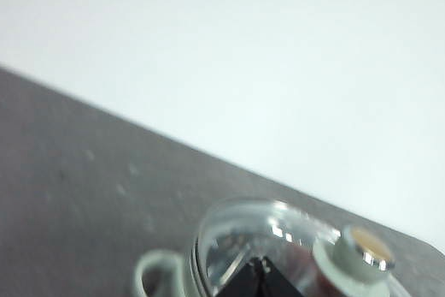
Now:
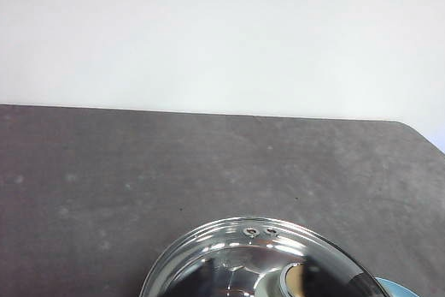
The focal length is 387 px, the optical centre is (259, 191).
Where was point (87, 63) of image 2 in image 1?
[175, 95]
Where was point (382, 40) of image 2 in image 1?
[429, 158]
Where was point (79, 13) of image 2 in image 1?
[186, 51]
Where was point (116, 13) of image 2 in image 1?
[215, 61]
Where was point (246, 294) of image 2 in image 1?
hidden
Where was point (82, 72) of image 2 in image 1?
[168, 100]
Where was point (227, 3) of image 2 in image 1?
[305, 83]
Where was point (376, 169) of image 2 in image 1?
[406, 270]
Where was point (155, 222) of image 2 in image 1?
[196, 229]
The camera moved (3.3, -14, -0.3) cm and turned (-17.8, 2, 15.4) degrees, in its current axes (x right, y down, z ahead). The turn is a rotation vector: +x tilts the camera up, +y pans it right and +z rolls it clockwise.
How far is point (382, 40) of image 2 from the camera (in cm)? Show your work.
In image 1: (429, 158)
Lens distortion: small
Corrected for the turn = (429, 158) rotated by (17.8, -2, -15.4) degrees = (396, -16)
Parallax in y = -16 − 40 = -56 px
Pixels from centre = -16 − 191 = -207 px
Depth = (focal length × move down − pixels from centre × move ahead) / parallax = (387 × (-14) − (-207) × (-0.3)) / (-56) = (-5418 − 62.1) / (-56) = -5480.1 / (-56) = 97.9 cm
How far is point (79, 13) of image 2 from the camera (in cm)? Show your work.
In image 1: (186, 51)
Lens distortion: small
Corrected for the turn = (186, 51) rotated by (17.8, -2, -15.4) degrees = (98, -75)
Parallax in y = -75 − 13 = -88 px
Pixels from centre = -75 − 191 = -266 px
Depth = (focal length × move down − pixels from centre × move ahead) / parallax = (387 × (-14) − (-266) × (-0.3)) / (-88) = (-5418 − 79.8) / (-88) = -5497.8 / (-88) = 62.5 cm
